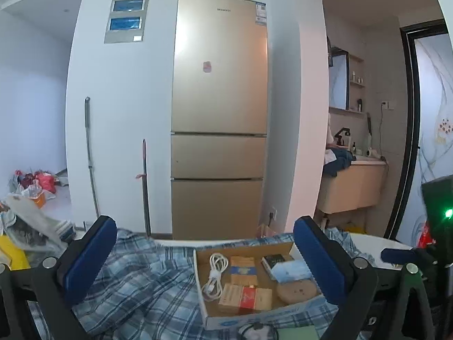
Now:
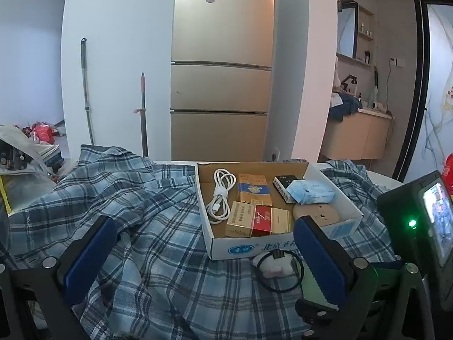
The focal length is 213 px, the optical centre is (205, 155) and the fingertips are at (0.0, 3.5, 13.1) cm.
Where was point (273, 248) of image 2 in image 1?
[255, 321]
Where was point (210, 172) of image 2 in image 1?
[206, 256]
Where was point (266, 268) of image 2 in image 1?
[249, 336]
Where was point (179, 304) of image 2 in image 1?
out of view
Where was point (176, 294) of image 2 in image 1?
out of view
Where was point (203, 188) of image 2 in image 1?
[200, 270]
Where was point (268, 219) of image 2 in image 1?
[252, 298]
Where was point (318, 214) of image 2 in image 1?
[298, 289]
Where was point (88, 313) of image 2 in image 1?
out of view
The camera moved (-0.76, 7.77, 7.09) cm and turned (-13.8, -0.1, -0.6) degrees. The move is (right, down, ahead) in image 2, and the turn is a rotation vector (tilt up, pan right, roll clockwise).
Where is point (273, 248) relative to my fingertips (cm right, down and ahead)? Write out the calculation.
Match in image 1: (255, 321)
Lens distortion: too large to triangulate
Depth: about 23.5 cm
Right of the camera: about 8.3 cm
Down from the camera: about 11.5 cm
Offset = (right, down, depth) - fingertips = (8.3, 11.5, 23.5) - (0.0, 3.5, 13.1) = (8.3, 8.0, 10.4) cm
Between the fingers? no
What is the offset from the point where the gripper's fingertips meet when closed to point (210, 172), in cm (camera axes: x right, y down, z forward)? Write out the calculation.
Match in image 1: (206, 256)
Lens distortion: too large to triangulate
Depth: about 38.1 cm
Right of the camera = (x - centre x) * depth / focal length = (210 - 205) * 38.1 / 213 = 0.9 cm
Down from the camera = (y - centre y) * depth / focal length = (172 - 155) * 38.1 / 213 = 3.0 cm
Offset = (right, down, depth) - fingertips = (0.9, 3.0, 38.1) - (0.0, 3.5, 13.1) = (0.9, -0.5, 25.0) cm
Between the fingers? no
